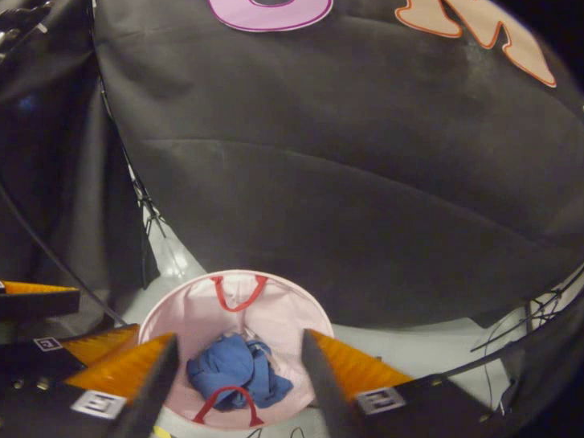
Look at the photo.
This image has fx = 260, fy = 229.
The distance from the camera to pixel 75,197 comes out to 565 millimeters.
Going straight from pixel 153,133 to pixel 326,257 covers 576 millimeters.
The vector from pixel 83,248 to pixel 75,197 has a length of 200 millimeters.
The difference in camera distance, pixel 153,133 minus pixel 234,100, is 86 millimeters.
